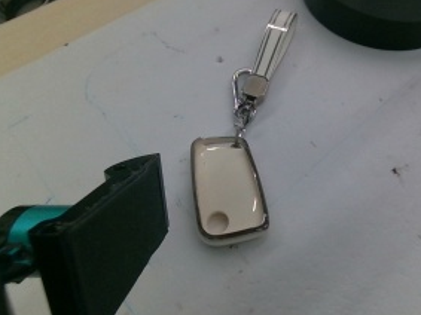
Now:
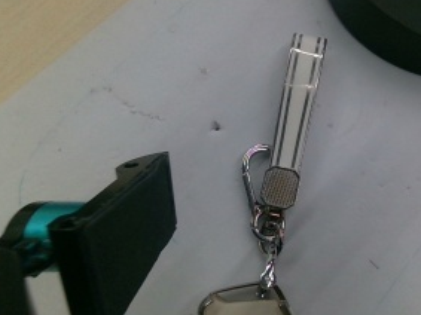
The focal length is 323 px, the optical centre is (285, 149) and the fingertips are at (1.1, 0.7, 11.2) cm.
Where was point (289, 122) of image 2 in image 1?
[266, 51]
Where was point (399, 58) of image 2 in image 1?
[346, 33]
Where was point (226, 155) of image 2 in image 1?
[224, 75]
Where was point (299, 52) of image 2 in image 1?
[278, 20]
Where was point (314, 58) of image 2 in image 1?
[287, 24]
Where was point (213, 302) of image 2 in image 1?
[200, 144]
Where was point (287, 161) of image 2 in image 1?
[262, 73]
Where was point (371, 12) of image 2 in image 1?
[326, 1]
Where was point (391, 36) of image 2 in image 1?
[339, 16]
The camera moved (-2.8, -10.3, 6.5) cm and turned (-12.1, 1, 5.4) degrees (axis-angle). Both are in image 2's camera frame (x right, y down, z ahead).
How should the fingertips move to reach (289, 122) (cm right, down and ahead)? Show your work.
Match in image 1: (266, 51)
Lens distortion: small
Corrected for the turn = (266, 51) rotated by (12.1, -1, -5.4) degrees = (245, -27)
Disparity in y = -27 - 122 = -149 px
Pixels from centre = -27 - 149 = -176 px
Depth = (focal length * move down - pixels from centre * move ahead) / disparity = (323 * (-10.3) - (-176) * 6.5) / (-149) = (-3326.9 - (-1144)) / (-149) = -2182.9 / (-149) = 14.7 cm
Right of the camera = (x - centre x) * depth / focal length = (289 - 285) * 14.7 / 323 = 0.2 cm
Down from the camera = (y - centre y) * depth / focal length = (122 - 149) * 14.7 / 323 = -1.2 cm
Offset = (right, down, depth) - fingertips = (0.2, -1.2, 14.7) - (1.1, 0.7, 11.2) = (-0.9, -1.9, 3.5) cm
If I closed now, would that point be between the fingertips? no
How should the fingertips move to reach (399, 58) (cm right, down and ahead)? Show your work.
Match in image 1: (346, 33)
Lens distortion: small
Corrected for the turn = (346, 33) rotated by (12.1, -1, -5.4) degrees = (331, -57)
Disparity in y = -57 - 58 = -115 px
Pixels from centre = -57 - 149 = -206 px
Depth = (focal length * move down - pixels from centre * move ahead) / disparity = (323 * (-10.3) - (-206) * 6.5) / (-115) = (-3326.9 - (-1339)) / (-115) = -1987.9 / (-115) = 17.3 cm
Right of the camera = (x - centre x) * depth / focal length = (399 - 285) * 17.3 / 323 = 6.1 cm
Down from the camera = (y - centre y) * depth / focal length = (58 - 149) * 17.3 / 323 = -4.9 cm
Offset = (right, down, depth) - fingertips = (6.1, -4.9, 17.3) - (1.1, 0.7, 11.2) = (5.0, -5.6, 6.1) cm
If I closed now, would that point be between the fingertips? no
